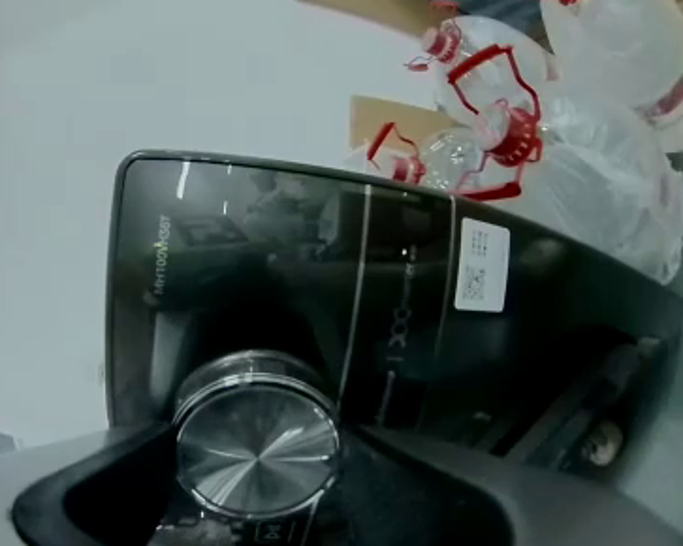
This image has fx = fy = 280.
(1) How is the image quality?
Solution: Somewhat soft and dim, with reflections
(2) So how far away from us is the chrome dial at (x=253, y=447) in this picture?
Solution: I'd say 7.9 centimeters.
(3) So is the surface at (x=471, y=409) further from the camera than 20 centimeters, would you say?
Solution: Nope
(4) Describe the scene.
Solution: A glossy dark appliance panel with a round, shiny metallic knob fills much of the view, with a white label stuck on it. Behind it are several clear plastic jugs with red caps and handles, next to a plain pale wall or surface. Dark gripper parts show along the bottom edge.
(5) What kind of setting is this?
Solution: Indoors, by a glossy dark appliance
